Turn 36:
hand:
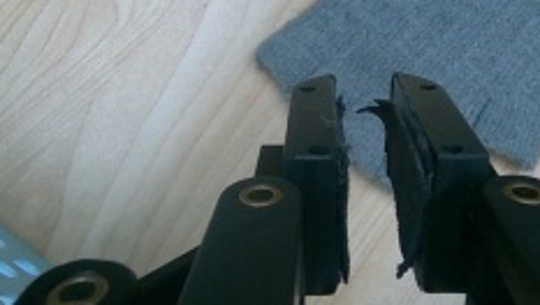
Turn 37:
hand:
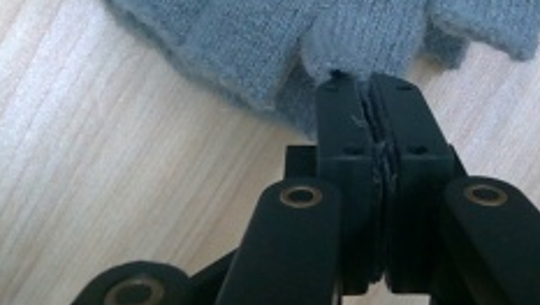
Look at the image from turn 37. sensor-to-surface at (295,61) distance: 12.4 cm
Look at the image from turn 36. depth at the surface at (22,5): 21.7 cm
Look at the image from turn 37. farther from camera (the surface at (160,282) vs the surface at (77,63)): the surface at (77,63)
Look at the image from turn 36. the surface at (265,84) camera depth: 20.8 cm
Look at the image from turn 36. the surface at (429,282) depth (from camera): 8.5 cm
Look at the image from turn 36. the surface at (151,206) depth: 20.1 cm
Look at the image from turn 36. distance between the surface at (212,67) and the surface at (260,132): 3.4 cm
